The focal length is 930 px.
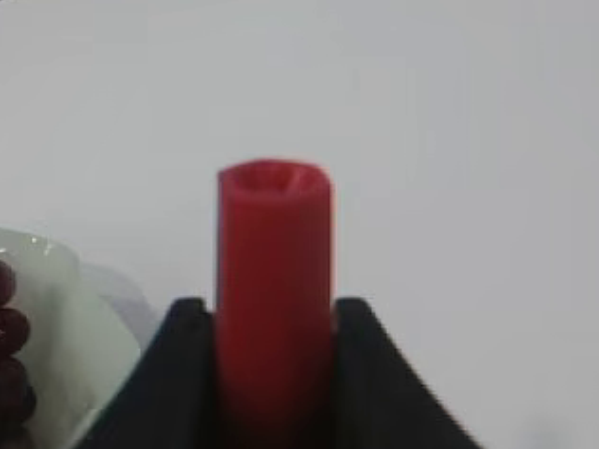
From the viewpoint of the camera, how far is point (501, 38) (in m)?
0.61

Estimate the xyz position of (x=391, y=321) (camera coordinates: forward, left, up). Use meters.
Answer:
(0.431, -0.042, -0.043)

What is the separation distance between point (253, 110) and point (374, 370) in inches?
19.25

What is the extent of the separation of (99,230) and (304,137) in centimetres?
13.2

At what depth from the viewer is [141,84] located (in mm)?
623

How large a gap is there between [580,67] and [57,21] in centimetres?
39.2

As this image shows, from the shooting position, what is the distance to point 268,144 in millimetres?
548

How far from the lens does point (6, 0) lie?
75.6 cm

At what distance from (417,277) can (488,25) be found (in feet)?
0.82

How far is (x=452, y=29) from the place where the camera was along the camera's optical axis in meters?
0.63

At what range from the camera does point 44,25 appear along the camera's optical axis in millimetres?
711

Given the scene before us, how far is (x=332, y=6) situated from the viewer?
678mm

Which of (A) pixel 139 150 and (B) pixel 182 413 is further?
(A) pixel 139 150

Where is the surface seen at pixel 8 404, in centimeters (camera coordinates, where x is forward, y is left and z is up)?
(35.4, 10.8, -6.7)

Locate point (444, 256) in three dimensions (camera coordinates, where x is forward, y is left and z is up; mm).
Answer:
(459, -70, -15)

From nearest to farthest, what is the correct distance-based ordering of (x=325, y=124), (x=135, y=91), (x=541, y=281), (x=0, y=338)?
(x=0, y=338), (x=541, y=281), (x=325, y=124), (x=135, y=91)

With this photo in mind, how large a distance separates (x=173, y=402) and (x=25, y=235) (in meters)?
0.34

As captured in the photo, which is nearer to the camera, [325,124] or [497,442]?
[497,442]

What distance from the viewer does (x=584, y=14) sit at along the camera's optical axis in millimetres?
625

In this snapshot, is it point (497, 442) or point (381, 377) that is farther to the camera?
point (497, 442)

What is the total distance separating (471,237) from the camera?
0.47 m

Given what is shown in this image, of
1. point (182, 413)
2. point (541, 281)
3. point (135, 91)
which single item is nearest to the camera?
point (182, 413)
